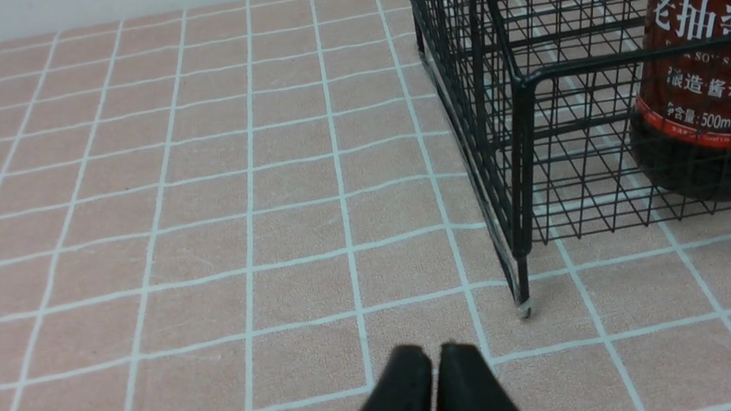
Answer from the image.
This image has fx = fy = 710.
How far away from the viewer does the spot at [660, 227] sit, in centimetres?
About 34.6 centimetres
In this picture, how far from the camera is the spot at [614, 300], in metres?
About 0.316 metres
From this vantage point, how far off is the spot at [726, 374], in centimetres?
About 28.0 centimetres
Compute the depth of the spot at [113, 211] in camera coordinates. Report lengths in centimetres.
About 42.2 centimetres
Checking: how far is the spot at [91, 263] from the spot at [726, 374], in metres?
About 0.315 metres
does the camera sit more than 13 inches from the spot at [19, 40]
Yes
